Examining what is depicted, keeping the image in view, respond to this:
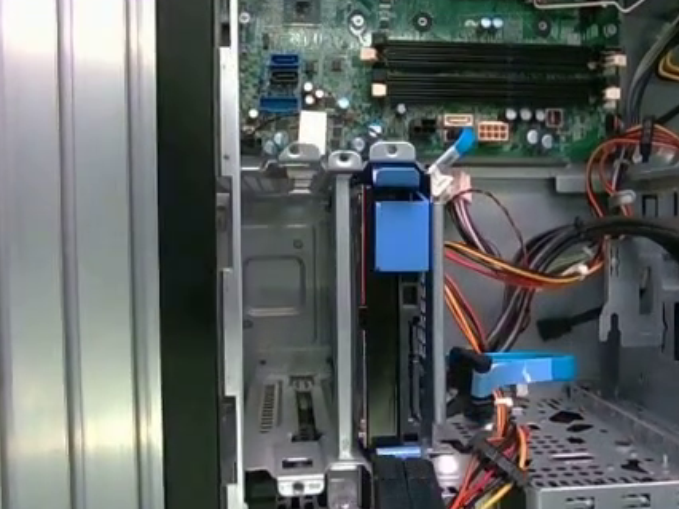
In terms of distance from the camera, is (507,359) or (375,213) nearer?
(507,359)

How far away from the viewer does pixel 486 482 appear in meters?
0.22

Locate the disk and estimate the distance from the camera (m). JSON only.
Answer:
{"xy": [402, 337], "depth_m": 0.240}

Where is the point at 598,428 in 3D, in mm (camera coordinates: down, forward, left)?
(93, 334, -139)

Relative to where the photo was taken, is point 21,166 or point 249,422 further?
point 21,166

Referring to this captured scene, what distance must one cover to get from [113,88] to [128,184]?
0.06 m

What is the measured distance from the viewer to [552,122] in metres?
0.37

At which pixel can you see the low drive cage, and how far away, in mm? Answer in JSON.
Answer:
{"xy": [292, 327], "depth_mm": 390}

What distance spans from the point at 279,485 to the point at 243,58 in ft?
0.79

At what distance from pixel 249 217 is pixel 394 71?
123 millimetres

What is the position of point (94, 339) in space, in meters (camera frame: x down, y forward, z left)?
(0.050, 0.381, 0.146)

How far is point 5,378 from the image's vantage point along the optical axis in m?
0.38

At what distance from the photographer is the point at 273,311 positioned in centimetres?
38.8

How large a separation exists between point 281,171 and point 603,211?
22.5 centimetres

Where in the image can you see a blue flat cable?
[514,370]

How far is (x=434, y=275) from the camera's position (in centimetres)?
24.5

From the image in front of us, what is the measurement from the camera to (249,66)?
0.36m

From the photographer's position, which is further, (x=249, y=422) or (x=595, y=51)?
(x=595, y=51)

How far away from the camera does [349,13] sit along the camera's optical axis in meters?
0.37

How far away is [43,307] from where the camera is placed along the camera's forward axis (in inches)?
14.89
